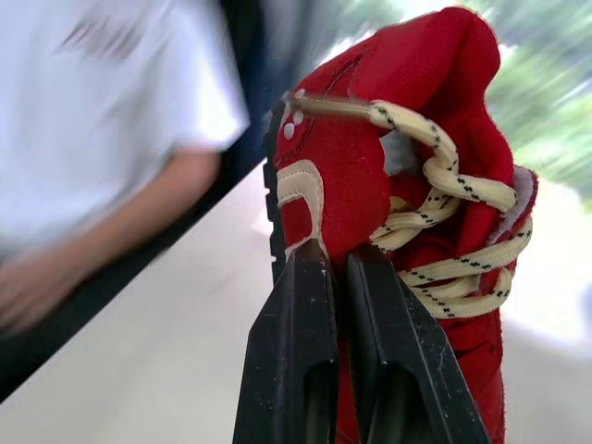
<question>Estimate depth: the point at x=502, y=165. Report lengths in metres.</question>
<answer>It's roughly 0.088 metres from the lens.</answer>
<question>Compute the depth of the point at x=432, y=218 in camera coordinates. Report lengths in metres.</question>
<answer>I'd estimate 0.092 metres.</answer>
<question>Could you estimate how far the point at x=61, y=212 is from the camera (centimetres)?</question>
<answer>Its depth is about 46.6 centimetres.</answer>
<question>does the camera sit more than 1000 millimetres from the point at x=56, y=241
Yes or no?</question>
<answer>no</answer>
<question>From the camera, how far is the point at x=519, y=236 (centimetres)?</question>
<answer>That's 8.6 centimetres.</answer>
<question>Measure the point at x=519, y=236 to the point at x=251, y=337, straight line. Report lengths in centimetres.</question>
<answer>Around 6.7 centimetres, point to point.</answer>
